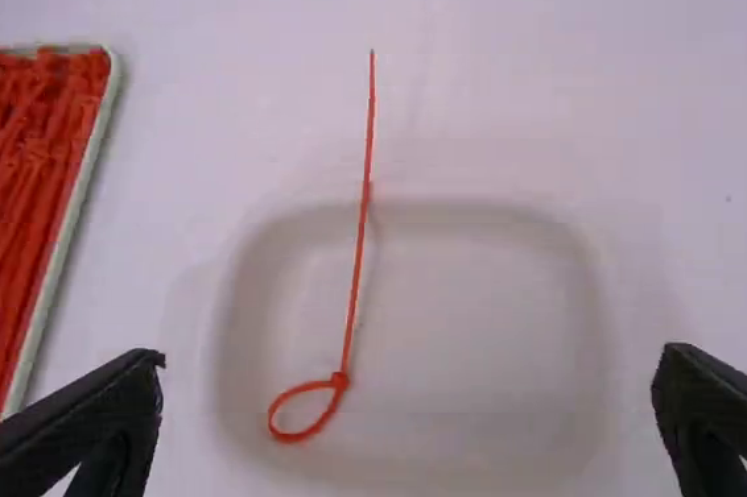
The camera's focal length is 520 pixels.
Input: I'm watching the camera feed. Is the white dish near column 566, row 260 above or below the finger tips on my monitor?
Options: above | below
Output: above
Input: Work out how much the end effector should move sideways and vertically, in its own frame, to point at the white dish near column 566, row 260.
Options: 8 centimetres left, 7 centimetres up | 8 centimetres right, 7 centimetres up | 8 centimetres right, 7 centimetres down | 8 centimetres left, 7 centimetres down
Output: 8 centimetres right, 7 centimetres down
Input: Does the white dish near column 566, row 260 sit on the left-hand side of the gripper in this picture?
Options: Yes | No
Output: No
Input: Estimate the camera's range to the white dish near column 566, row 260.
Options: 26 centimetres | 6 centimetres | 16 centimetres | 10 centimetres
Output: 26 centimetres
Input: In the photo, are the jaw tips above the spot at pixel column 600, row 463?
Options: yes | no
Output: yes
